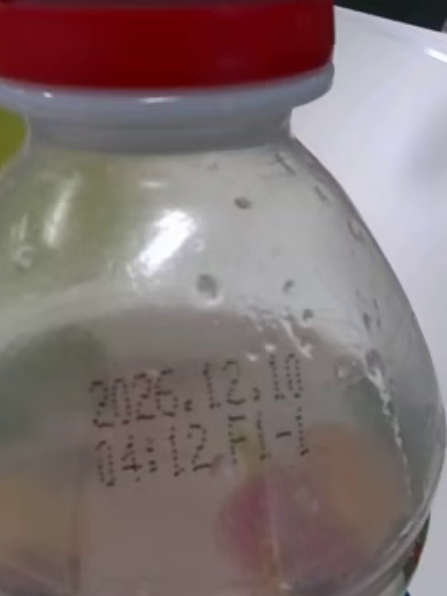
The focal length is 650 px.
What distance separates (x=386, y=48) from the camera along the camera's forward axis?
724mm

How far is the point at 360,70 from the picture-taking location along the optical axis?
0.681m

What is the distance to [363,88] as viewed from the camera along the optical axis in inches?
25.87

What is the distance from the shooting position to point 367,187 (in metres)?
0.538

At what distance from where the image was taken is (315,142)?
0.578m

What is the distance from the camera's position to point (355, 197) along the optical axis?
527 mm

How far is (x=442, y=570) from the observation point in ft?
1.032

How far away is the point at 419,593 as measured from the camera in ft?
0.998

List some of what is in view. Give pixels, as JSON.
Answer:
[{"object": "plastic bottle", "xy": [170, 461]}]
